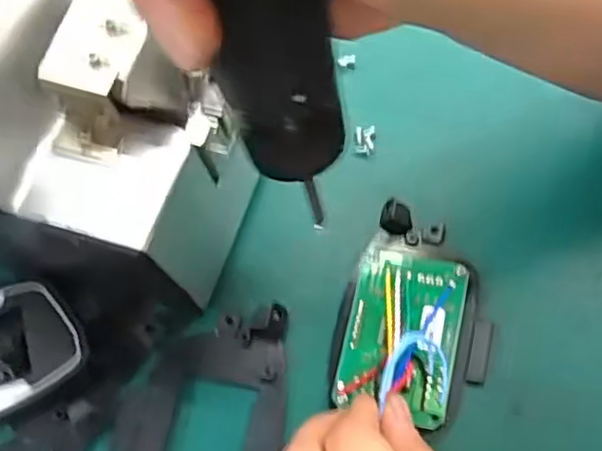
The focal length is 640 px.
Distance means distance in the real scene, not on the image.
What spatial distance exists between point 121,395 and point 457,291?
0.159m

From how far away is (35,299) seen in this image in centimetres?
31.1

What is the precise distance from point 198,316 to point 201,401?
39 mm

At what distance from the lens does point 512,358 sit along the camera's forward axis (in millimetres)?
276

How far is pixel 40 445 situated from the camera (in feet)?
0.952

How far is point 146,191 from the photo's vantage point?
249 mm

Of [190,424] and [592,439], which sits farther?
[190,424]

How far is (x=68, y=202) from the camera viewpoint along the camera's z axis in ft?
0.813

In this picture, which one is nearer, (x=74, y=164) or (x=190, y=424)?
(x=74, y=164)

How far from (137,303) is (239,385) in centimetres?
6.0

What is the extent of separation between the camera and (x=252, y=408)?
28.6 cm

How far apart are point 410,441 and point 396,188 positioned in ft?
0.412

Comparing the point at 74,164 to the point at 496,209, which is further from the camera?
the point at 496,209

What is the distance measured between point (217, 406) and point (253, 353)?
1.12 inches

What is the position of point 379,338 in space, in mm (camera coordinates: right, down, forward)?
(36, 51, 283)

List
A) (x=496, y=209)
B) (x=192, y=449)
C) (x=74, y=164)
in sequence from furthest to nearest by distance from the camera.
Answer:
(x=496, y=209) → (x=192, y=449) → (x=74, y=164)

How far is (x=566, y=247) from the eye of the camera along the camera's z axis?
0.295 metres

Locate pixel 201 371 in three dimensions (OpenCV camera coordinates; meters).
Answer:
(-0.044, 0.067, 0.293)

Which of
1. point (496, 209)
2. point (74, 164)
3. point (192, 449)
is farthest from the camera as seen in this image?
point (496, 209)

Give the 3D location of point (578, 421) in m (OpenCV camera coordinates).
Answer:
(0.123, 0.086, 0.262)

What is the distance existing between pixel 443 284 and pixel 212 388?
0.380 ft

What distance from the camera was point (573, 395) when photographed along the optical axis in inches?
10.50

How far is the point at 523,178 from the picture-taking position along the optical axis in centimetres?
30.8
